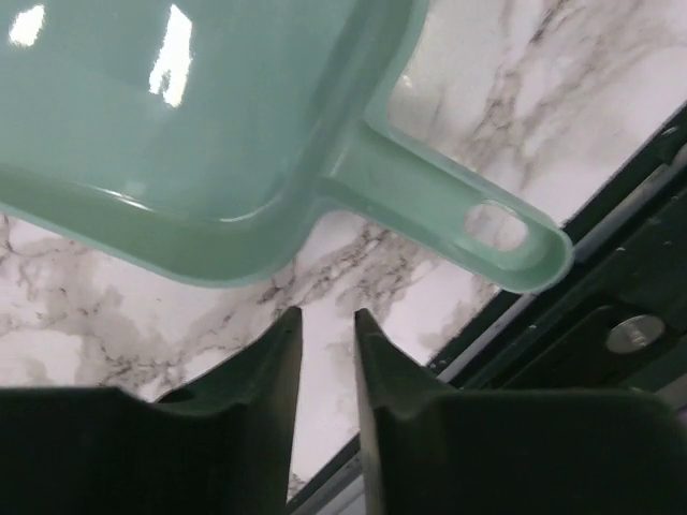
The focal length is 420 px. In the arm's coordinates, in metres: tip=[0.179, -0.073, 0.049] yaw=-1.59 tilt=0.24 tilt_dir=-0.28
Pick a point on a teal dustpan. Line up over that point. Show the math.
Teal dustpan: at (183, 136)
Where the gripper would land: (325, 248)
Gap right in the image ≈ -0.048 m
Gap up in the image ≈ 0.052 m
Image right, in the arm's axes = (cos(yaw), sin(yaw)) = (cos(-1.59), sin(-1.59)) = (-0.019, -1.000)
Image up, in the arm's axes = (-sin(yaw), cos(yaw)) = (1.000, -0.019)
Move = gap right * image right + gap up * image up = -0.048 * (-0.019, -1.000) + 0.052 * (1.000, -0.019) = (0.053, 0.047) m
New position = tip + move = (0.179, -0.073) + (0.053, 0.047) = (0.232, -0.026) m
Length of the move = sqrt(0.053^2 + 0.047^2) = 0.071 m
Lined up before moving (within 0.02 m)? 0.071 >= 0.02, so no
